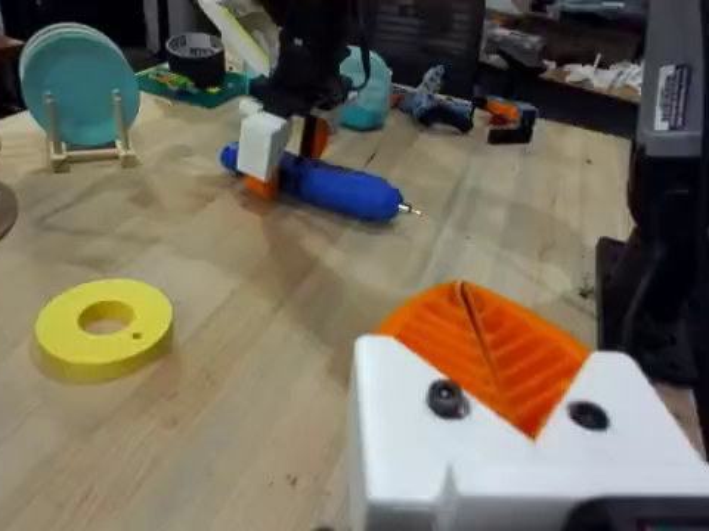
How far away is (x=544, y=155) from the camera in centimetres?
78.6

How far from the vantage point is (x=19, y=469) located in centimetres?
28.6

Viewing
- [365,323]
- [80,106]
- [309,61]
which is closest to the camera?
[365,323]

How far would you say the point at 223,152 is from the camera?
589 mm

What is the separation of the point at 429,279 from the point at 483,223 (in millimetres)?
139

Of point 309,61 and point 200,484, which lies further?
point 309,61

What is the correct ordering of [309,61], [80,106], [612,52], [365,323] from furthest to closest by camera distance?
[612,52], [80,106], [309,61], [365,323]

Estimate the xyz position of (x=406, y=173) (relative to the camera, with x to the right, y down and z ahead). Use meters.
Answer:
(0.065, -0.115, 0.675)

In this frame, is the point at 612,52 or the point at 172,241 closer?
the point at 172,241

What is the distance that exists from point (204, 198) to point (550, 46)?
1545 millimetres

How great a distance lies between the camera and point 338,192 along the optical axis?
21.40 inches

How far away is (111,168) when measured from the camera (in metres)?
0.580

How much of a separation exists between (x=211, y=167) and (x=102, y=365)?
0.331 meters

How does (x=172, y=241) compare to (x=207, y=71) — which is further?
(x=207, y=71)

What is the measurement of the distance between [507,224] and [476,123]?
1.071ft

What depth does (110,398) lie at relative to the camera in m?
0.333

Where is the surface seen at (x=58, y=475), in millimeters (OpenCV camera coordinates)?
(-163, 116, 287)

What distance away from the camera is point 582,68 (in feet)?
5.572

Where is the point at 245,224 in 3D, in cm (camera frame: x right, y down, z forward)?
(-10.7, -4.0, 52.5)

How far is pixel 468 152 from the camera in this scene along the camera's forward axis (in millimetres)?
758

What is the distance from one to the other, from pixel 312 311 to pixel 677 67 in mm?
312

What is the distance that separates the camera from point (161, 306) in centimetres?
38.8

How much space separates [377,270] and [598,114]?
1.536 metres
